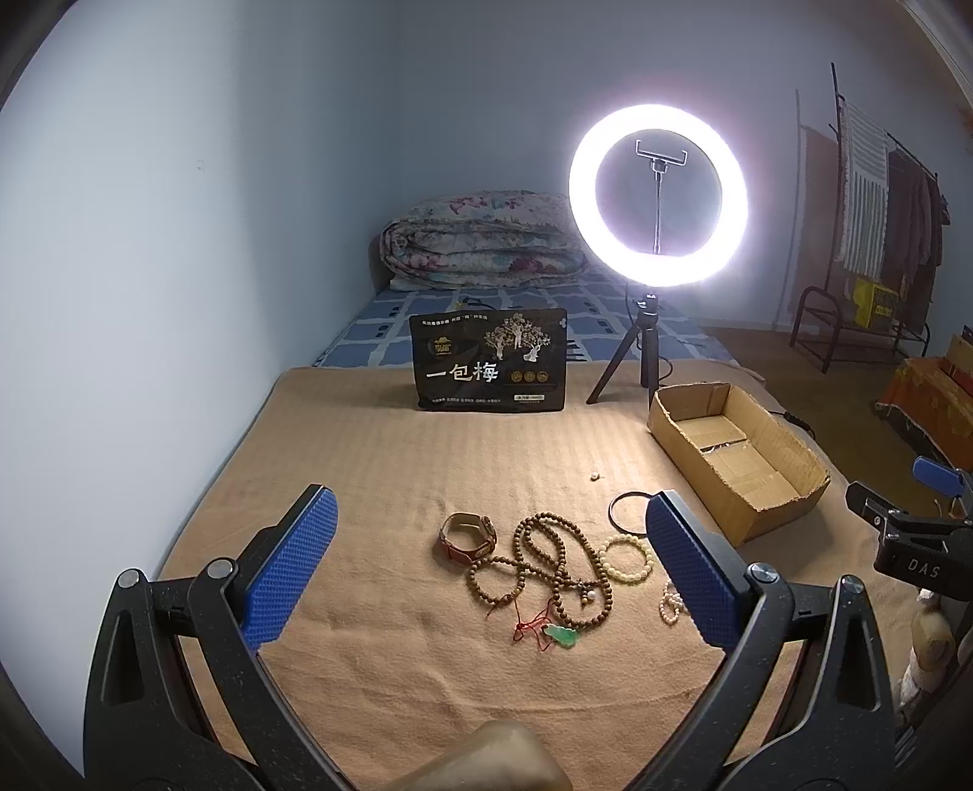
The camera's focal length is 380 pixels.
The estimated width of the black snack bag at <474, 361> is 15.8 cm.
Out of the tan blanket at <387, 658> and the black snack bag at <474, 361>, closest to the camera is the tan blanket.
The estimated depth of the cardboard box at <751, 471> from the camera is 42.7 cm.
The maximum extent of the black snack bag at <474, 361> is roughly 23.5 cm.
